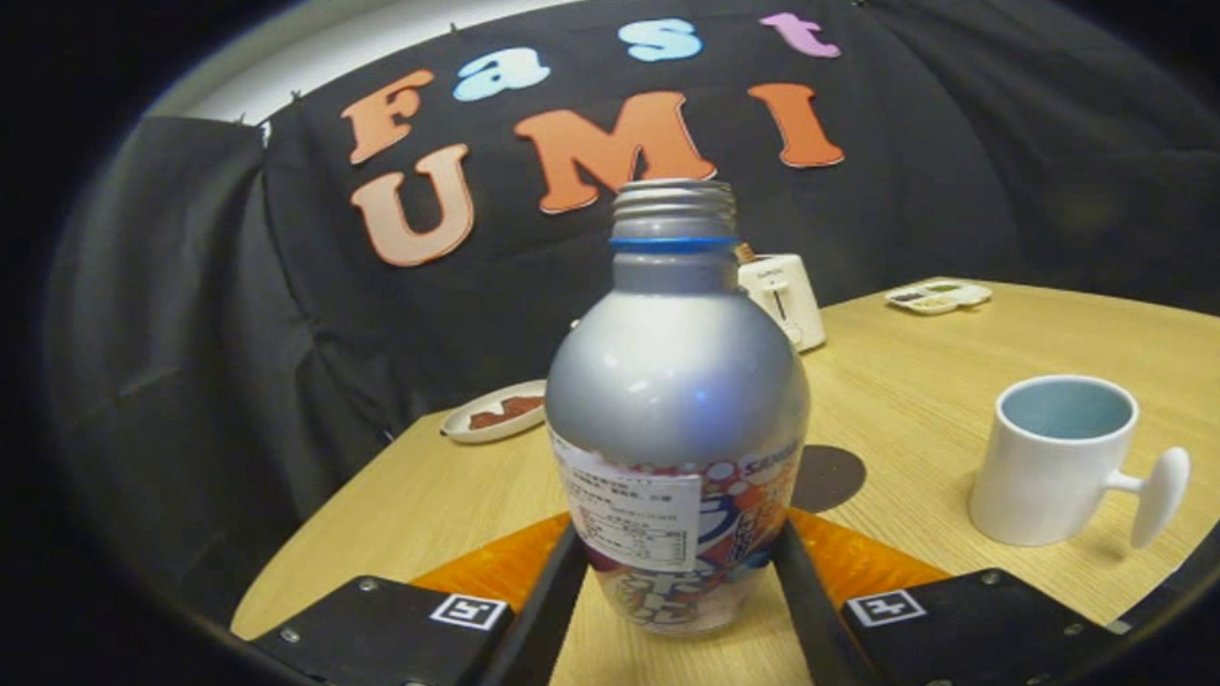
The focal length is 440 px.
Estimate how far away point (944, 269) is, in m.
0.696
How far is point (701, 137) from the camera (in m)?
0.641
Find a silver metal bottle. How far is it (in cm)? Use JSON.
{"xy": [675, 379], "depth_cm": 8.5}
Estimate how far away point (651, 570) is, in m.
0.104
